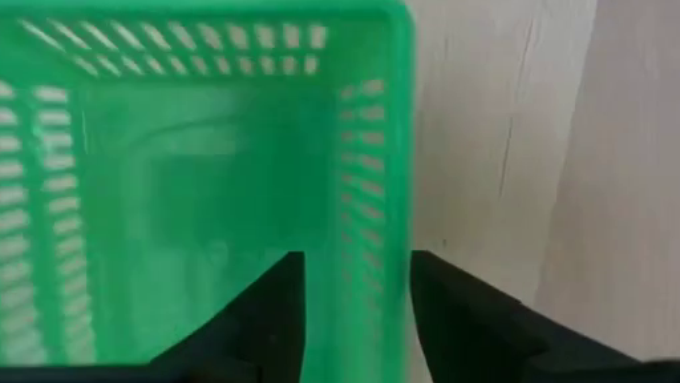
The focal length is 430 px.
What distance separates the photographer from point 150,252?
0.515ft

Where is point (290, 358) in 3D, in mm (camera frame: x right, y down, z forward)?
(-10, 34, 86)

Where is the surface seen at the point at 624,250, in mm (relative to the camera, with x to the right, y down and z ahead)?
(91, 19, 141)

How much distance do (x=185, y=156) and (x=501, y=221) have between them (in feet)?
0.37

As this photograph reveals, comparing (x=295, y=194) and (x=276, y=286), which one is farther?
(x=295, y=194)

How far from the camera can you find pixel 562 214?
0.468 ft

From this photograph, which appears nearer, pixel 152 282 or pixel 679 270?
pixel 679 270

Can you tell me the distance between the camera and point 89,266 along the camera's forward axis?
153 mm

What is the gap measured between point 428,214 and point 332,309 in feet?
0.16

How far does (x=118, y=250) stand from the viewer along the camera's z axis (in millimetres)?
156

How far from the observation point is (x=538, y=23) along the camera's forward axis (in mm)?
136

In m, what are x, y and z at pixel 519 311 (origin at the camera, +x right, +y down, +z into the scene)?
(0.031, 0.021, 0.075)

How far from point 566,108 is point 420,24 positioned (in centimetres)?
5.3

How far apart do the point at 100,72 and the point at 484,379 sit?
0.14 meters

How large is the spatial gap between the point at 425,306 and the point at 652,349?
101 millimetres

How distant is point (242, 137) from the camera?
15.1 cm

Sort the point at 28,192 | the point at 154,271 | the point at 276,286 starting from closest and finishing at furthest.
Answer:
the point at 276,286 → the point at 28,192 → the point at 154,271

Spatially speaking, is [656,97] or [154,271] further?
[154,271]

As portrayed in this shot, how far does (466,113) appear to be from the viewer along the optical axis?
0.472 ft

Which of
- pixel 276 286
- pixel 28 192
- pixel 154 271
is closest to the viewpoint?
pixel 276 286

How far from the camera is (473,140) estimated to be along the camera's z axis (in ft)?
0.47

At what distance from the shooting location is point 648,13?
130 mm
